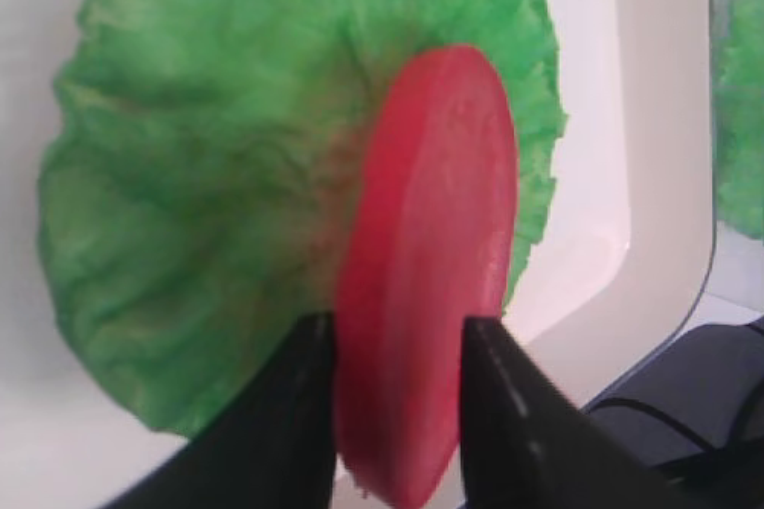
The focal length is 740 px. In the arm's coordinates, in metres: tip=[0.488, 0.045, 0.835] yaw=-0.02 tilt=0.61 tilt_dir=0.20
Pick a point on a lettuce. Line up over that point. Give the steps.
Lettuce: at (214, 147)
Where the gripper would land: (403, 345)
Offset right in the picture ≈ -0.019 m
Offset up in the picture ≈ 0.030 m
Picture right, in the arm's axes = (cos(yaw), sin(yaw)) = (cos(-0.02), sin(-0.02)) = (1.000, -0.020)
Picture up, in the arm's axes = (-sin(yaw), cos(yaw)) = (0.020, 1.000)
Move = offset right × picture right + offset up × picture up = -0.019 × (1.000, -0.020) + 0.030 × (0.020, 1.000) = (-0.018, 0.030) m
New position = tip + move = (0.488, 0.045) + (-0.018, 0.030) = (0.470, 0.075) m
Length of the move = √((-0.018)² + 0.030²) = 0.035 m
Lined up to begin with (within 0.02 m)? 0.035 ≥ 0.02, so no
